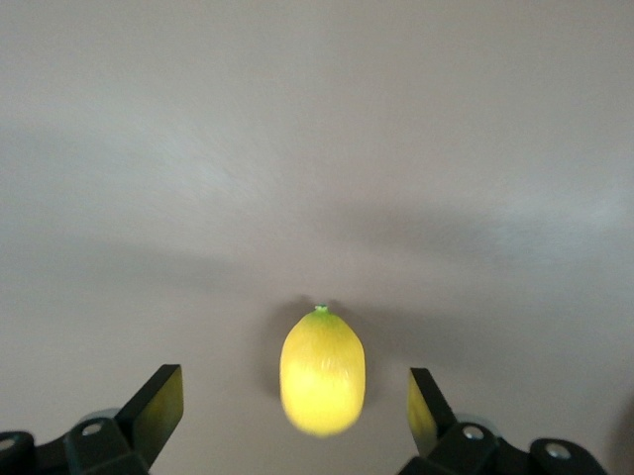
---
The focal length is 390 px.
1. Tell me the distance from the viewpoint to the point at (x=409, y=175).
30.1 cm
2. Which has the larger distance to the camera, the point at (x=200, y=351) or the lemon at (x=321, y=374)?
the point at (x=200, y=351)
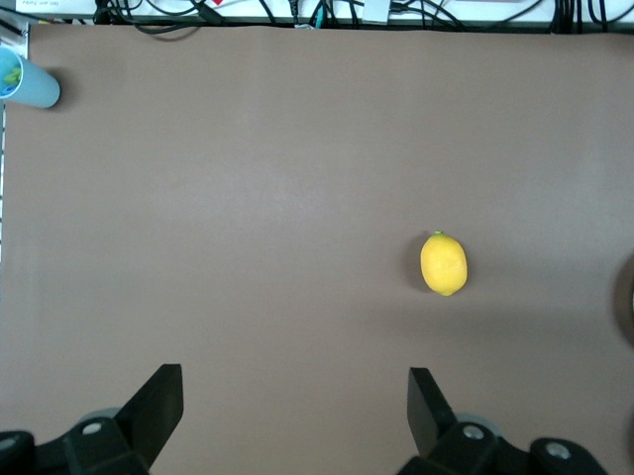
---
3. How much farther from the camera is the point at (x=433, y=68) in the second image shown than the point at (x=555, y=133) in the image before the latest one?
28.4 cm
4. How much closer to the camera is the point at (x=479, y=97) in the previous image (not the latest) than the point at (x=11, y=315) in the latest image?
38.9 cm
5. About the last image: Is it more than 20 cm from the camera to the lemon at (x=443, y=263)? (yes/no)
yes
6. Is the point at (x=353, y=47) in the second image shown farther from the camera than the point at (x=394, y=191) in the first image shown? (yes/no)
yes
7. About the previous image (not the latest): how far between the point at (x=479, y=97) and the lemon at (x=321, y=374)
23.8 cm
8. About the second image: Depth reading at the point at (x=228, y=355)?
63.4 cm
